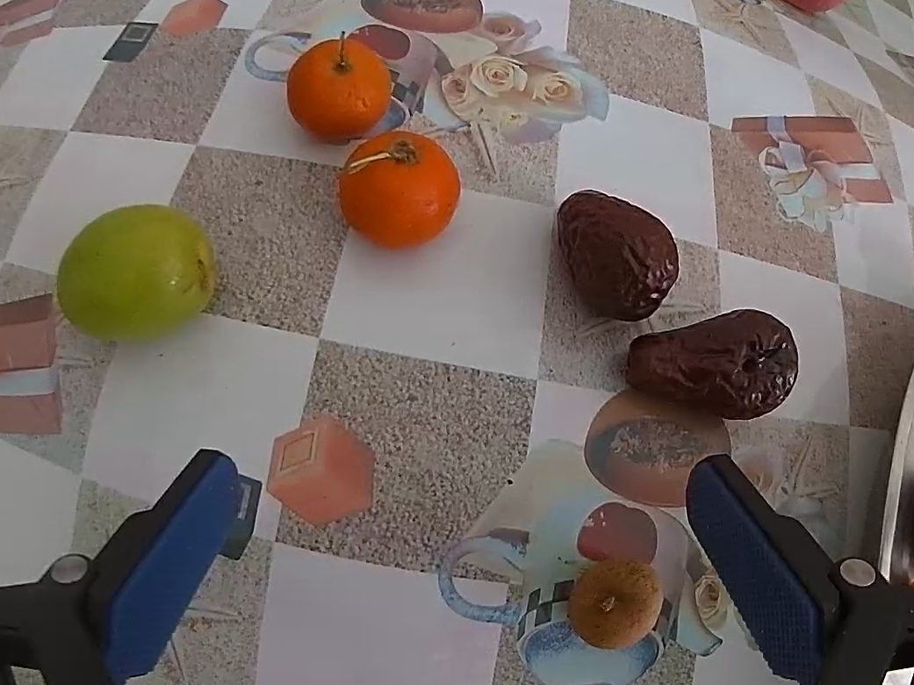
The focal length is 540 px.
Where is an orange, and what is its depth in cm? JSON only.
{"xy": [398, 187], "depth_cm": 14.8}
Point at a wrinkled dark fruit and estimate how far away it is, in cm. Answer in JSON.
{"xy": [730, 365], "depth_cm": 14.2}
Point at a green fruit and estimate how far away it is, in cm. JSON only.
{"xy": [140, 270], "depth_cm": 12.5}
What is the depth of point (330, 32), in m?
0.20
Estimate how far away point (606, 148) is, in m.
0.20
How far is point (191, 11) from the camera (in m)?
0.20
